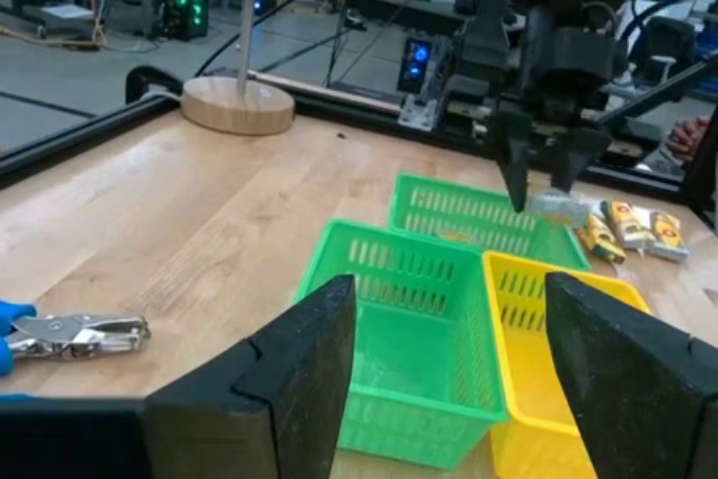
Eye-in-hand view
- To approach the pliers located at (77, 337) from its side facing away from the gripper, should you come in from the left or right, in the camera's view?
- left
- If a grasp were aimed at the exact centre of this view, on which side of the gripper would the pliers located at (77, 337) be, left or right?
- left
